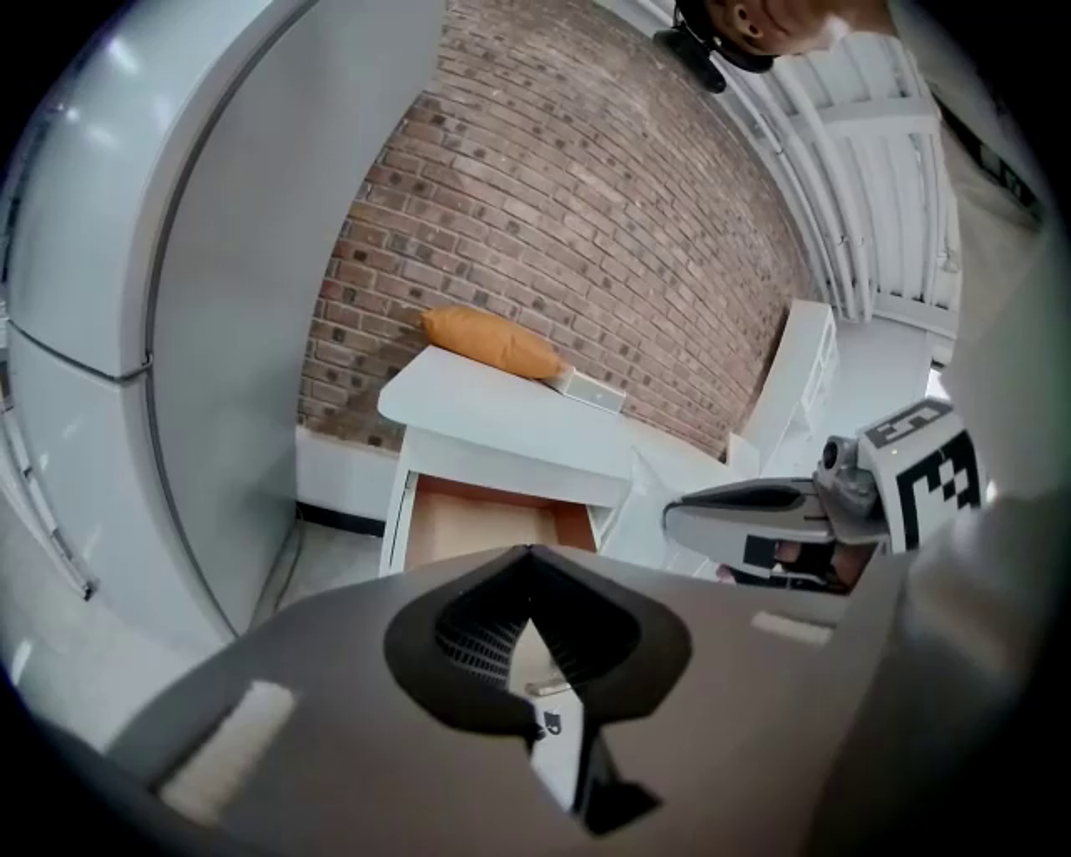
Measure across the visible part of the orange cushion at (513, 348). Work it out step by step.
Real size ≈ 37.3 cm
Edges: (424, 314), (565, 368)
Apparent size = √((565 − 424)² + (368 − 314)²) = 151 px
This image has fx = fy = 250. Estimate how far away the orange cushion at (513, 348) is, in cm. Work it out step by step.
Depth = focal length × real size / apparent size = 250 × 37.3 / 151 = 61.8 cm
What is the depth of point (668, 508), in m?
0.159
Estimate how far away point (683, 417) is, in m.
1.204
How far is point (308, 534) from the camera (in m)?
0.677
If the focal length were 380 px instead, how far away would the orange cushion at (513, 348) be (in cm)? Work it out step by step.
Depth = focal length × real size / apparent size = 380 × 37.3 / 151 = 93.9 cm
